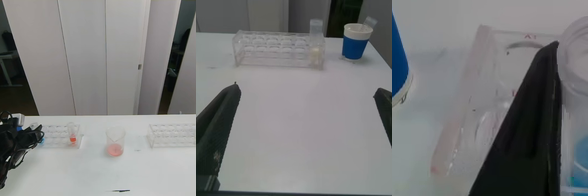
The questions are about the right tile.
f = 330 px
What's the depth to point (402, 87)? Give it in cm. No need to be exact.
Around 24cm

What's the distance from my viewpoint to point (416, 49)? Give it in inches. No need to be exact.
Around 10in

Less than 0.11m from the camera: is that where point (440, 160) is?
No

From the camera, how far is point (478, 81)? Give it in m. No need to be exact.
Around 0.24m

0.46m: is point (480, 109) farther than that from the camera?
No

